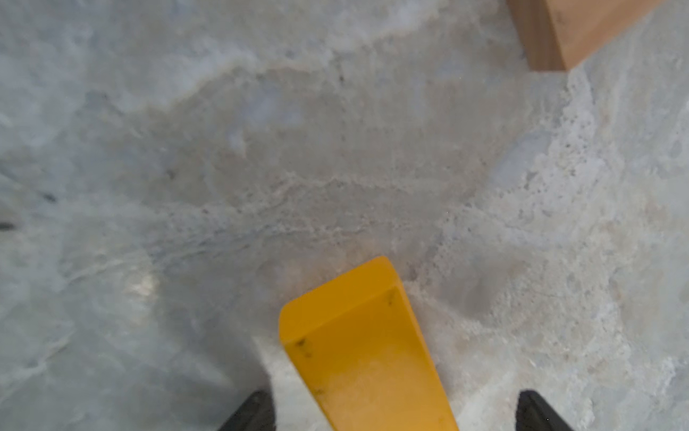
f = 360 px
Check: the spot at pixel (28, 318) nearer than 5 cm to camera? no
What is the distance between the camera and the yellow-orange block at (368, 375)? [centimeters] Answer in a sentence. It's about 8.5 cm away.
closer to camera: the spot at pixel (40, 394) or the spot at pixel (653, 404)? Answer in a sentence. That's the spot at pixel (40, 394).
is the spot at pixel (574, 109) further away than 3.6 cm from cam yes
